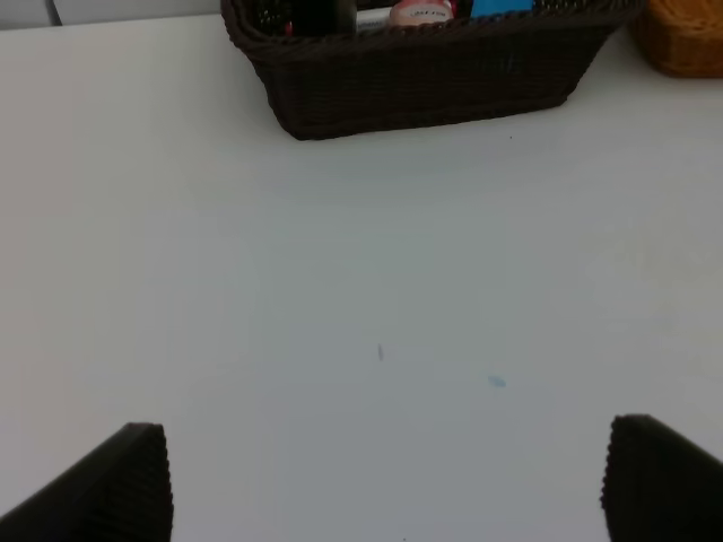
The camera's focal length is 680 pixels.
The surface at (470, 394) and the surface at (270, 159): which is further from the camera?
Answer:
surface at (270, 159)
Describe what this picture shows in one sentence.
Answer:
A mostly bare white surface with a dark woven basket holding several items at the far side, part of a brown basket in the top right corner, and two dark gripper fingers at the bottom corners.
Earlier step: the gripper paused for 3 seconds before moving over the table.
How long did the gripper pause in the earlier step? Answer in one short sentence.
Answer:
It paused for 3 seconds.
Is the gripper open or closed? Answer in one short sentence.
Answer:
The gripper is open.
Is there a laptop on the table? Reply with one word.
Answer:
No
